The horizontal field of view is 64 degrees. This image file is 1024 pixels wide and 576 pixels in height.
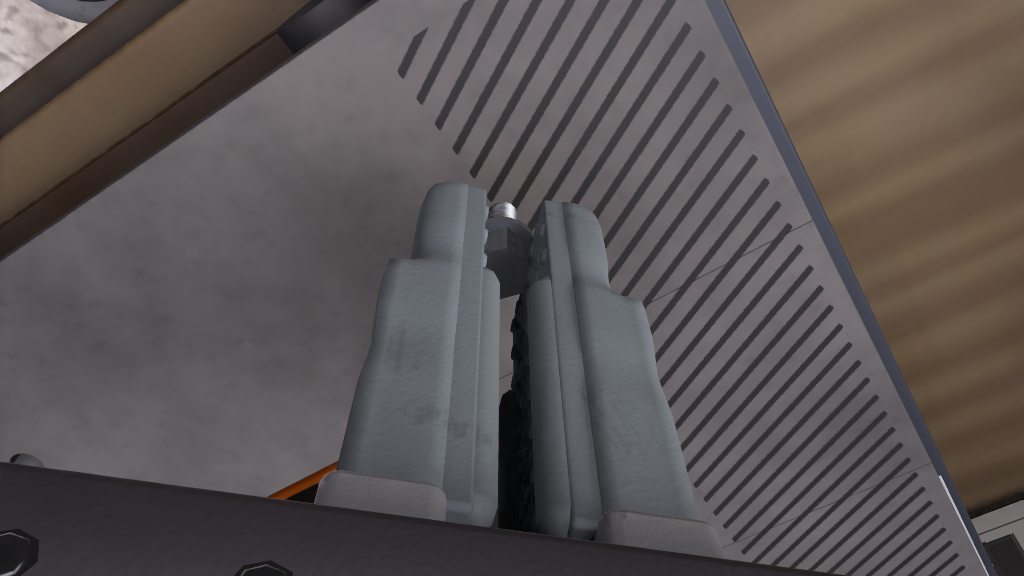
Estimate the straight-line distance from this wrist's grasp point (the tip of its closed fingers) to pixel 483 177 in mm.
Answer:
43

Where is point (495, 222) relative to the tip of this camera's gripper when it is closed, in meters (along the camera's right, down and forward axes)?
(-0.001, -0.007, -0.003)

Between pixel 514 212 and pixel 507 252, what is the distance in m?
0.021

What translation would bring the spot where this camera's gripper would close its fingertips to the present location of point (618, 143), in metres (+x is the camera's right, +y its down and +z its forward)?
(0.026, -0.028, 0.034)

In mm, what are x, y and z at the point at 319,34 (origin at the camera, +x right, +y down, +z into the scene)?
(-45, -59, 192)

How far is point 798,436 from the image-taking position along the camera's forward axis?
0.235m

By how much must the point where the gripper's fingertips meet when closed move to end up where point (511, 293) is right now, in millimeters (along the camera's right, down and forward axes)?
(2, 6, -3)

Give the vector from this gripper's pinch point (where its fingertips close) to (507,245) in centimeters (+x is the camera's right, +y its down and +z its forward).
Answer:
(0.1, -0.2, -0.8)

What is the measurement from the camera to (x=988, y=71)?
0.272 m

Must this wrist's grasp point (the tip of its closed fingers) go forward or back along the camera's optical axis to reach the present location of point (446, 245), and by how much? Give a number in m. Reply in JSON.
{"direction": "back", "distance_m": 0.029}

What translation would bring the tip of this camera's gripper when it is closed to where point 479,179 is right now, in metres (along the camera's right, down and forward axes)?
(-0.005, -0.020, 0.038)

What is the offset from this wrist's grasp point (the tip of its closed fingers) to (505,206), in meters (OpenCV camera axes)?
(0.001, -0.011, 0.011)

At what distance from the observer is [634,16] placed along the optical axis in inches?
6.79

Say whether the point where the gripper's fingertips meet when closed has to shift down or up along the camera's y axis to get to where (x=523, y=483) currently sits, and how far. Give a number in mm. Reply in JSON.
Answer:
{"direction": "down", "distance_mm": 32}

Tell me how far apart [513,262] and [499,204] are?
22 mm

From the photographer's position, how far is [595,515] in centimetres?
8.5

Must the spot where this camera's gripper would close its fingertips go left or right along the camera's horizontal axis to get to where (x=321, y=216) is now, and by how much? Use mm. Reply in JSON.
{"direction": "left", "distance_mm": 43}

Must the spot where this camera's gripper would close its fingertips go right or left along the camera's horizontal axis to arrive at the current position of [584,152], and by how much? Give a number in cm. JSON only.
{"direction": "right", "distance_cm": 1.9}

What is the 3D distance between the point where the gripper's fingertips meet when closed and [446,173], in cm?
4.5
